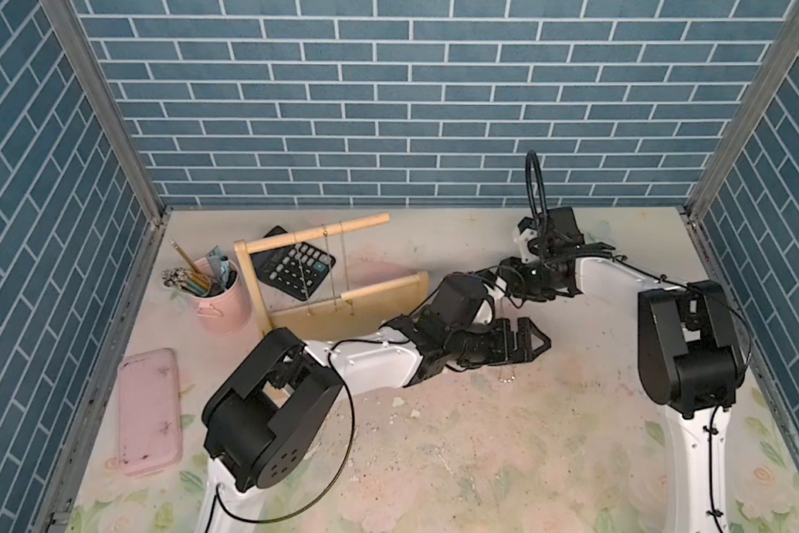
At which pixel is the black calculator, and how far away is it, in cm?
(297, 271), 109.6 cm
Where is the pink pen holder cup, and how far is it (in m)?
(228, 311), 0.981 m
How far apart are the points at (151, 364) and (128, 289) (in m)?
0.260
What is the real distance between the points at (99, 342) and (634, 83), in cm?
109.8
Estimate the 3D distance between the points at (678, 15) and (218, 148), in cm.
87.3
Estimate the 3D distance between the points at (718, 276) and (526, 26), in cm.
66.1
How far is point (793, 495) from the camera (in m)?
0.860
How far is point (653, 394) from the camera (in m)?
0.639
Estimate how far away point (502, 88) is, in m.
1.039
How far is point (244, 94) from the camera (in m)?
1.051
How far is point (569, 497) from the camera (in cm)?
85.6
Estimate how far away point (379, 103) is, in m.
1.066
